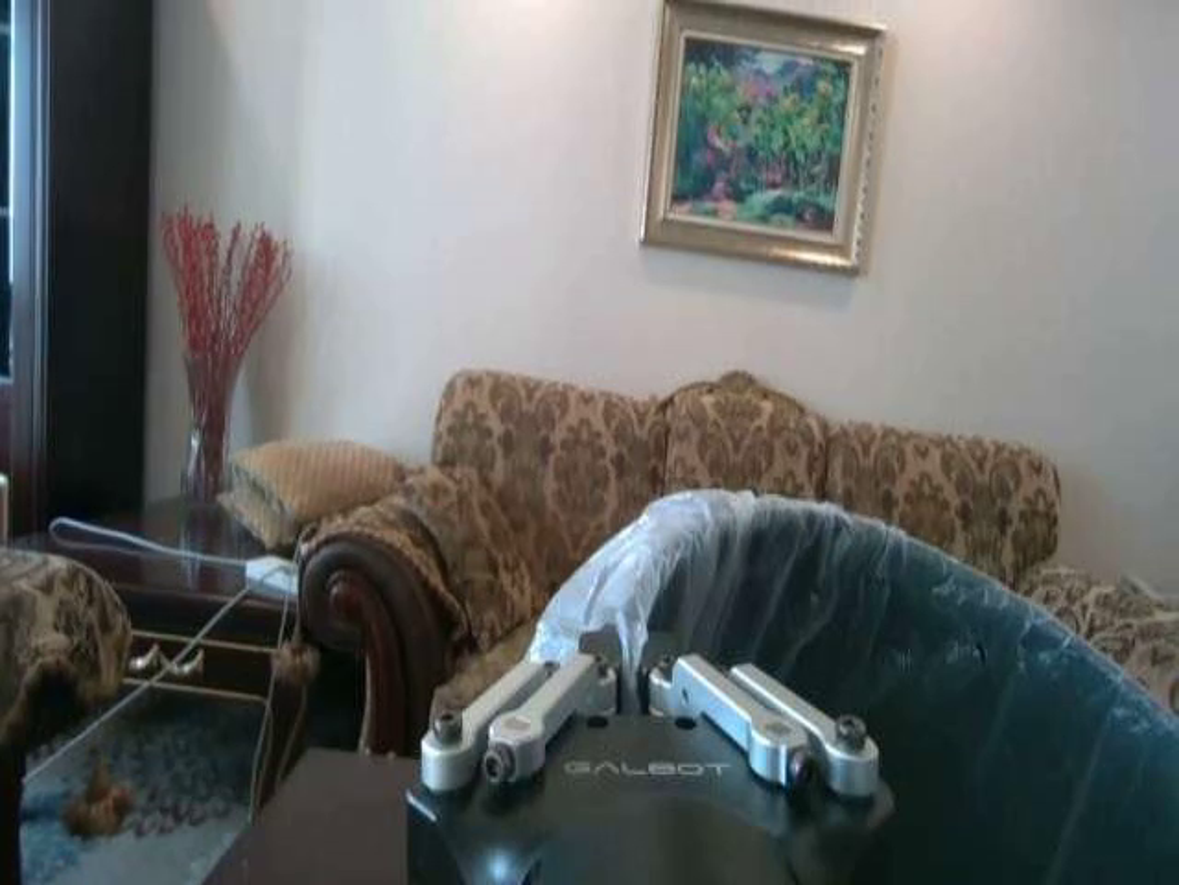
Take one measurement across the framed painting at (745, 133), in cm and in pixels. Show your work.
Real size: about 79.8 cm
Edge pixels: (653, 125), (872, 144)
Size in the image = sqrt((872 - 653)^2 + (144 - 125)^2) = 220 px
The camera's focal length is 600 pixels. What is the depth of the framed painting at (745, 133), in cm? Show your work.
Distance from the camera = focal length * real size / size in the image = 600 * 79.8 / 220 = 217.6 cm
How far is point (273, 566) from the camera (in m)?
1.543
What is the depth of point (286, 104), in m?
2.214
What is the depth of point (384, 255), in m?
2.235
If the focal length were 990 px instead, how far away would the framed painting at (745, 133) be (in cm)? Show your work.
Distance from the camera = focal length * real size / size in the image = 990 * 79.8 / 220 = 359.1 cm
